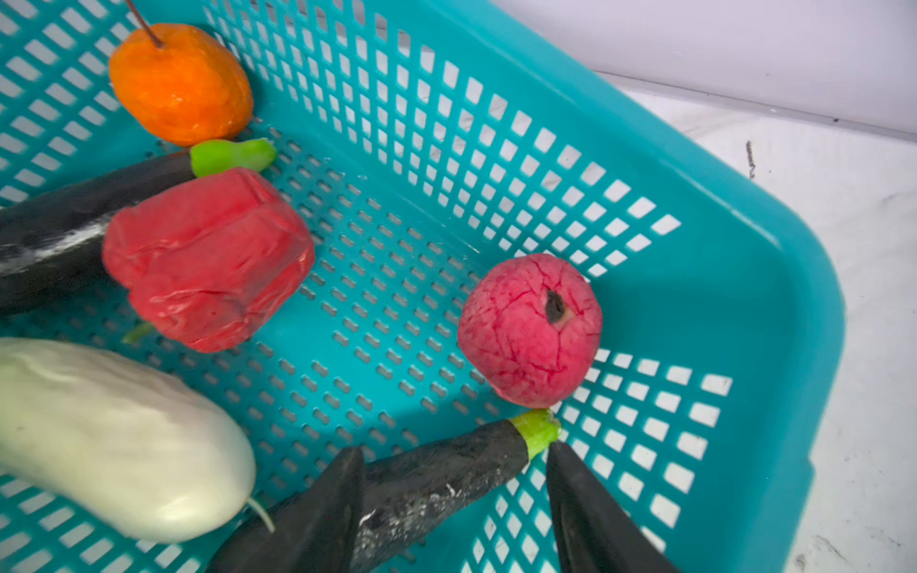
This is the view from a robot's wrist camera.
Relative to the gripper's fingertips, the more distant of the red pepper and the pink fruit at (530, 325) is the red pepper.
To place the red pepper at the cucumber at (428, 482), the robot would have to move it horizontally to the right in the image.
In image terms, the vertical direction the cucumber must move to reach the red pepper is up.
